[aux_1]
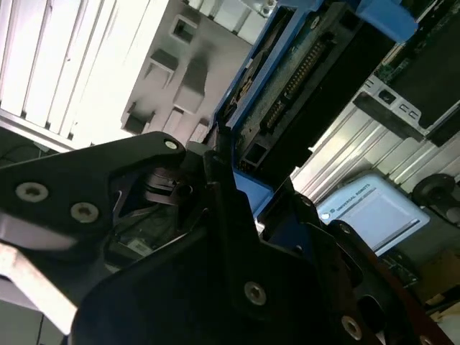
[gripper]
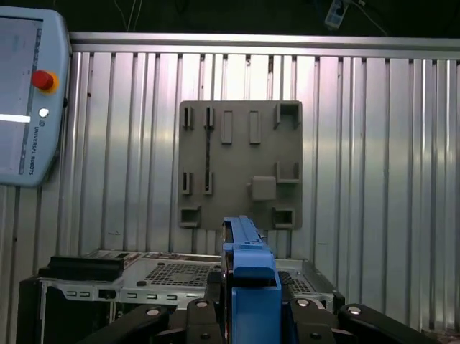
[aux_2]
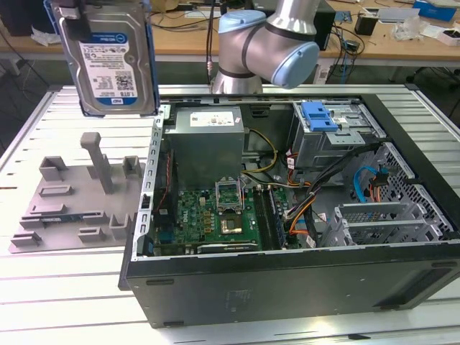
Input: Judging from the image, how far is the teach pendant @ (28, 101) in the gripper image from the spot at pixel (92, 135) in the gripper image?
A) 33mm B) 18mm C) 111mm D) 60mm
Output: C)
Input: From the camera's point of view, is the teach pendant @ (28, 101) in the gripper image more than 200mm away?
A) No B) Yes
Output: B)
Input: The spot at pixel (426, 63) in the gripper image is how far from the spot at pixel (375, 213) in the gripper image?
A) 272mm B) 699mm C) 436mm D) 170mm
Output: A)
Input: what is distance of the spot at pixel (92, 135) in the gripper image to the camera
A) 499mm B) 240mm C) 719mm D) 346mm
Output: A)
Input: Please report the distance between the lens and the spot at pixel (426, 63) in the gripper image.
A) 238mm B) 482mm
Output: B)
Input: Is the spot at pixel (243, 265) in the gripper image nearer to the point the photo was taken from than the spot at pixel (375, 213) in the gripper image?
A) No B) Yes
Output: B)
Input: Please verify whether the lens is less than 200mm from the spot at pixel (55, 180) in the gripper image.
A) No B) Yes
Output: A)
